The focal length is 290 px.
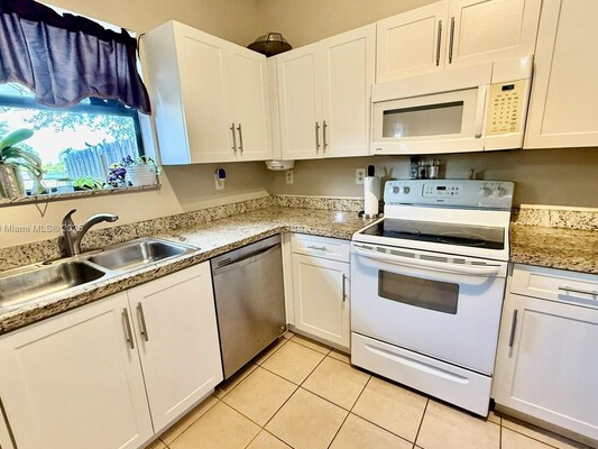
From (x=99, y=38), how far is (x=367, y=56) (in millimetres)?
1511

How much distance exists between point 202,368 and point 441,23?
222 cm

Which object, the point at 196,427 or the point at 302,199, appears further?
the point at 302,199

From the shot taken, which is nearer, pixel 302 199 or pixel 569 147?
pixel 569 147

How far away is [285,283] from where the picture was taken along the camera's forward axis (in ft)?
6.87

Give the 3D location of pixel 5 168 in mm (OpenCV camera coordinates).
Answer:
(-1355, -255, 1348)

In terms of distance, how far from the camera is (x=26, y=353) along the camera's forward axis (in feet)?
3.14

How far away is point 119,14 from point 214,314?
5.90 feet

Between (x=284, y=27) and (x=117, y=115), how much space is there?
1530 mm

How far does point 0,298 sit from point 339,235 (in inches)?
64.1

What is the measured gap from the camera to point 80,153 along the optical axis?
168 centimetres

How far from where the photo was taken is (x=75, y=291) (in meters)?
1.06

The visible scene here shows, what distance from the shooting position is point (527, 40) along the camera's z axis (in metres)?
1.37

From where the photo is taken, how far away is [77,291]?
106 cm

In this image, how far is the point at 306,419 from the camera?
60.9 inches

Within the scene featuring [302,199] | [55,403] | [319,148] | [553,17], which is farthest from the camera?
[302,199]

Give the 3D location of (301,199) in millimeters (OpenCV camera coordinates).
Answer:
(17, -224, 2619)

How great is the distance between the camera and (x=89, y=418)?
44.4 inches

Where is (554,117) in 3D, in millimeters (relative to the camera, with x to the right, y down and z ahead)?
(1198, -501, 1385)

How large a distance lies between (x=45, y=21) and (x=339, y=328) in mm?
2289

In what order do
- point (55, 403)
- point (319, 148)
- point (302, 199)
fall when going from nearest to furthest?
point (55, 403)
point (319, 148)
point (302, 199)

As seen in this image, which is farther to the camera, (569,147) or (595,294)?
(569,147)

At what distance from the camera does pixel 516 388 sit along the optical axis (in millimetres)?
1408
